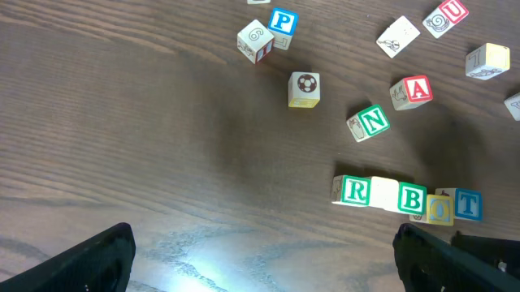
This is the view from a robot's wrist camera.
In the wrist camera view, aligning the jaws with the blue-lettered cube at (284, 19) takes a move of 26 mm right and 71 mm up.
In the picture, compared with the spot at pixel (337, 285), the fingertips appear higher.
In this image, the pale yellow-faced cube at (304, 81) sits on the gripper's right.
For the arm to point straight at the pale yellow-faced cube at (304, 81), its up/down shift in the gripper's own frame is 10 mm up.
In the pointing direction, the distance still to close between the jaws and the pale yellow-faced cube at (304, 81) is 215 mm.
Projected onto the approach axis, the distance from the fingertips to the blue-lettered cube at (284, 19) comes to 258 mm.
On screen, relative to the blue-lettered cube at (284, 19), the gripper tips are lower.
